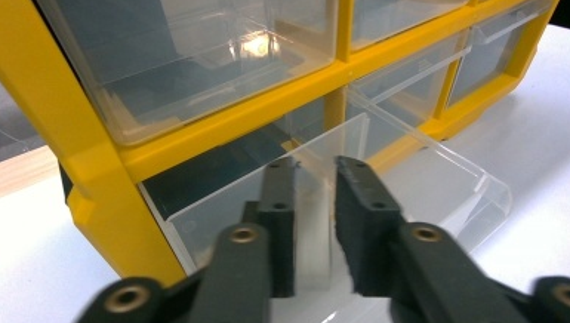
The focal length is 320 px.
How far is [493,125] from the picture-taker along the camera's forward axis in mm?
309

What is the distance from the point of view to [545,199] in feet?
0.796

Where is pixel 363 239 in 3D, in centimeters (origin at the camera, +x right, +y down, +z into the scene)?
(1.8, 1.8, 7.3)

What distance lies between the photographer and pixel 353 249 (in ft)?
0.260

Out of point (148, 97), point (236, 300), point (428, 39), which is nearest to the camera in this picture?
point (236, 300)

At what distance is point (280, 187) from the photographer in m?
0.087

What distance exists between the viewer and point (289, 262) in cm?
7.9

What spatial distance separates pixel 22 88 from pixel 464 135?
322 millimetres

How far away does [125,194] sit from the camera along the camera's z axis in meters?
0.123

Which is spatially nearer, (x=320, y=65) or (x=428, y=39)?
(x=320, y=65)

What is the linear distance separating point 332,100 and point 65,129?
13.4 centimetres

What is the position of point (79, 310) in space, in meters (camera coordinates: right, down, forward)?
(-0.128, 0.093, 0.200)

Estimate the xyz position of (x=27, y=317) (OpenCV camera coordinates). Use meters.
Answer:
(-0.158, 0.096, 0.198)

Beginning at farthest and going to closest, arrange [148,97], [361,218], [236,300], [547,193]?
[547,193] → [148,97] → [361,218] → [236,300]

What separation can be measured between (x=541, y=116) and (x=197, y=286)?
37.5cm

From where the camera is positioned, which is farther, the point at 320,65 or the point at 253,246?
the point at 320,65

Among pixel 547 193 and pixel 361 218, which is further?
pixel 547 193

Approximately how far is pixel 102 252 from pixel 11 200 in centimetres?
20.4

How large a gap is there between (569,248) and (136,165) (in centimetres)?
27.0

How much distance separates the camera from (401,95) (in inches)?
9.15

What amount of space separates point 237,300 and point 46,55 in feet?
0.279

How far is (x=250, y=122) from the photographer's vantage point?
0.486 feet

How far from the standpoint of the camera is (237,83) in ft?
0.477
